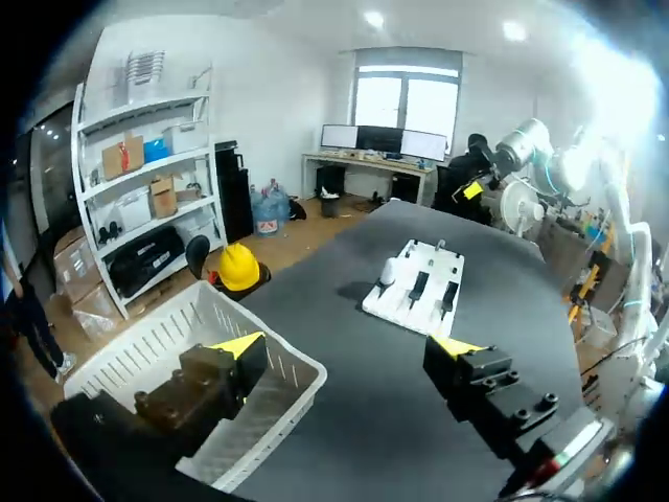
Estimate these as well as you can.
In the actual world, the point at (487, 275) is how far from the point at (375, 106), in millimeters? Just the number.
3297
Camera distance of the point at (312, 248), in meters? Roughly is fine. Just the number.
2.01
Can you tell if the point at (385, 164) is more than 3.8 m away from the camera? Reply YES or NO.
NO.
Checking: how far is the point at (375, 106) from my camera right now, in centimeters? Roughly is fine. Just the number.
278
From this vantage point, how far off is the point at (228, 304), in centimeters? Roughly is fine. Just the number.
25
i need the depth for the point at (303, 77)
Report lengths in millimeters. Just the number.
2230
